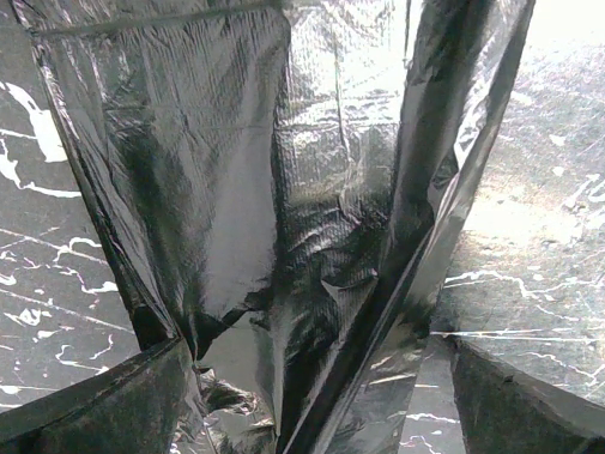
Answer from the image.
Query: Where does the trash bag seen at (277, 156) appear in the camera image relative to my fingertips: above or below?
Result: Above.
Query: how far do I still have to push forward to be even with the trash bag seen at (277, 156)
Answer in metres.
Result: 0.020
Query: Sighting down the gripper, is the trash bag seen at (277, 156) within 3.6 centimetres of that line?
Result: Nope.
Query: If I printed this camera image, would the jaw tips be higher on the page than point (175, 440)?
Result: Yep.
